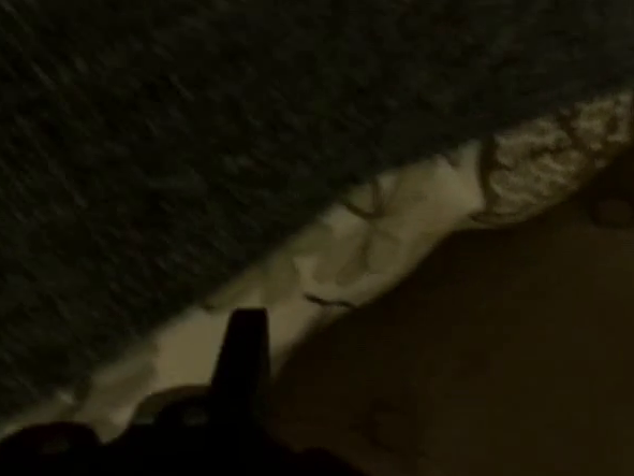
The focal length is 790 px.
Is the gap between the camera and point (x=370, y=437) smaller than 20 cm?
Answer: no
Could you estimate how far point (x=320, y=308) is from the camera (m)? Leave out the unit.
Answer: 0.334
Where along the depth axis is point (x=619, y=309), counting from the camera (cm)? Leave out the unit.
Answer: 36.0
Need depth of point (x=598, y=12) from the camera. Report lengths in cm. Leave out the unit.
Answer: 31.5
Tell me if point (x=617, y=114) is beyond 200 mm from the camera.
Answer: yes
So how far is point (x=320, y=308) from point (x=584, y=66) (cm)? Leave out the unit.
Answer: 14.8
